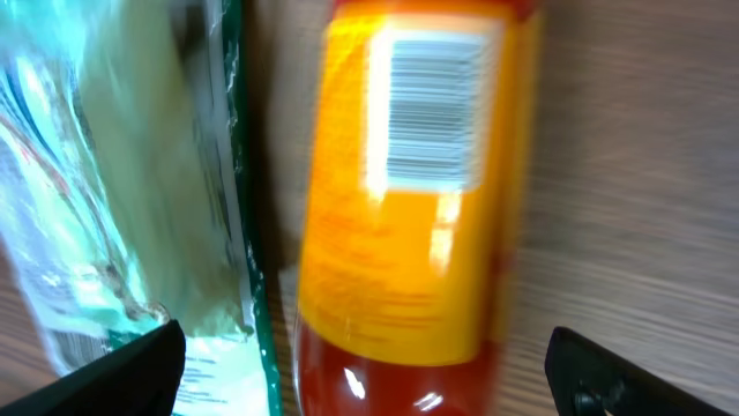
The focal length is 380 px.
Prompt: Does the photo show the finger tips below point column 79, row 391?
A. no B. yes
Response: A. no

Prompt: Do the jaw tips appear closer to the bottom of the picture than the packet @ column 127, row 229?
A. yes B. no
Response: A. yes

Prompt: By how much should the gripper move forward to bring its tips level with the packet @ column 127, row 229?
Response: 22 mm

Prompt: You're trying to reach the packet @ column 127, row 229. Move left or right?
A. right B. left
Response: B. left

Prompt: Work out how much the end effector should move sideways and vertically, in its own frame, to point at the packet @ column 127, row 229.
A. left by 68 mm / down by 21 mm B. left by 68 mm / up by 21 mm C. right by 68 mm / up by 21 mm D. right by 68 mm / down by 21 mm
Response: B. left by 68 mm / up by 21 mm

